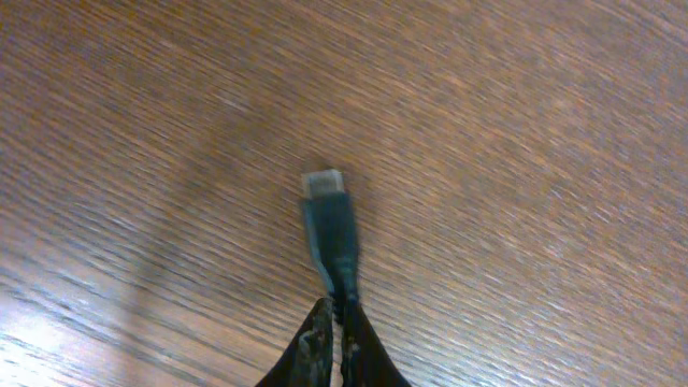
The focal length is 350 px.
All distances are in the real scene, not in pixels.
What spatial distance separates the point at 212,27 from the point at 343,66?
1.72 inches

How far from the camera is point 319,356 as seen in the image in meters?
0.065

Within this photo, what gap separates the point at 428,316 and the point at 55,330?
117 mm

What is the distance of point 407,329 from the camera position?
0.113m

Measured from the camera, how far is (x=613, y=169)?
0.119m

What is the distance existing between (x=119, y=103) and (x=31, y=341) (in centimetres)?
7.8

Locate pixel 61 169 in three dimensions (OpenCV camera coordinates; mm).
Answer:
(-88, -8, 107)

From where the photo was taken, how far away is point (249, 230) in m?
0.111

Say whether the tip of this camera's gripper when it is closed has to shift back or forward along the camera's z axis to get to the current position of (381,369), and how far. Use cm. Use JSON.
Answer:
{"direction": "back", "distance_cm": 3.5}

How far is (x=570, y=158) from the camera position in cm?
11.8

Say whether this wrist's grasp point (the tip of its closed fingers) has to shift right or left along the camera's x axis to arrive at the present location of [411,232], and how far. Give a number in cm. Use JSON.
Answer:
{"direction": "right", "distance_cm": 2.3}

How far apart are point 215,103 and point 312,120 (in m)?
0.031

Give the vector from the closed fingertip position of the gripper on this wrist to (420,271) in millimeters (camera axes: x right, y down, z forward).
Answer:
(26, -9, 19)

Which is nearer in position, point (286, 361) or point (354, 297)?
point (286, 361)

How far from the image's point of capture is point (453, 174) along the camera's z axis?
0.115m

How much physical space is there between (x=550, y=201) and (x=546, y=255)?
0.060 ft

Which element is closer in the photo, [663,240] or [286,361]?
[286,361]

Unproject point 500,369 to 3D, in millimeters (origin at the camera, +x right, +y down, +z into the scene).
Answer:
(52, 58, 115)

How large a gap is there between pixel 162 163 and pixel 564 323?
0.466ft

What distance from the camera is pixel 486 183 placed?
116 mm

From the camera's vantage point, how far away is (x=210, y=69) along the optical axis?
0.111m

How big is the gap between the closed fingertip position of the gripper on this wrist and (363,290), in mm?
19

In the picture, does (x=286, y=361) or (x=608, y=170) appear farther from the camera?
(x=608, y=170)

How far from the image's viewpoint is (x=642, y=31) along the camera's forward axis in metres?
0.121

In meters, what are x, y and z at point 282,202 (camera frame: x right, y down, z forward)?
(-0.020, 0.003, 0.112)
